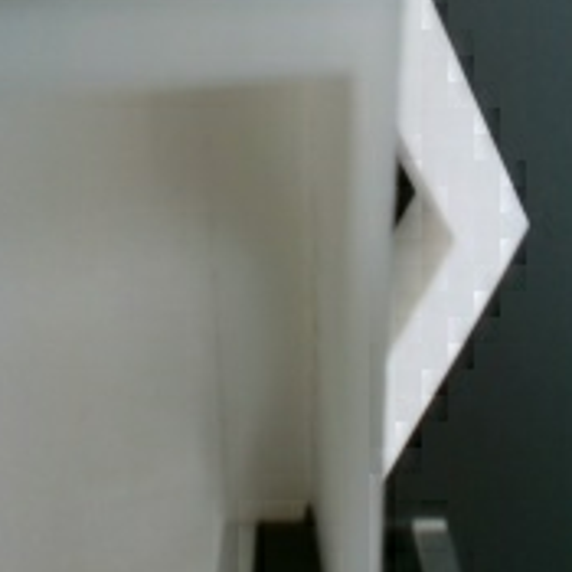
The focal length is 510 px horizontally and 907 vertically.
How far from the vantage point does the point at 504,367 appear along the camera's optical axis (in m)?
0.22

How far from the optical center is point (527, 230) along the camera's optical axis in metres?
0.21

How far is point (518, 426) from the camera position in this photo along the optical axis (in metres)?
0.23

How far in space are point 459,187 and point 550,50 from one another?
5.8 cm

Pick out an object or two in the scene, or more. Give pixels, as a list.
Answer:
- thin white wall (361, 318)

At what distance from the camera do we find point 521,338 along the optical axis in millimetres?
218

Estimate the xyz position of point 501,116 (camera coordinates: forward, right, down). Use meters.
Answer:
(0.193, 0.081, -0.036)

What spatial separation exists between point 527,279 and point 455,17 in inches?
2.84

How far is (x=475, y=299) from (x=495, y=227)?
15mm

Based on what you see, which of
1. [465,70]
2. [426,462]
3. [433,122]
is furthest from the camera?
[426,462]

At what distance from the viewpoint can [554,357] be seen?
224 mm

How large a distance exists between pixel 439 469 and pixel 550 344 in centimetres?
5.7

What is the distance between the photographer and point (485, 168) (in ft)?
0.55

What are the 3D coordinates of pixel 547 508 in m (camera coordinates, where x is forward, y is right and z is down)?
(0.242, 0.123, 0.059)

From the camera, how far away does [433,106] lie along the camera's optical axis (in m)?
0.16

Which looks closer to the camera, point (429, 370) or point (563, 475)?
point (429, 370)

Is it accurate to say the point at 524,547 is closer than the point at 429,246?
No

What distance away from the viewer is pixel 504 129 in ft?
0.64
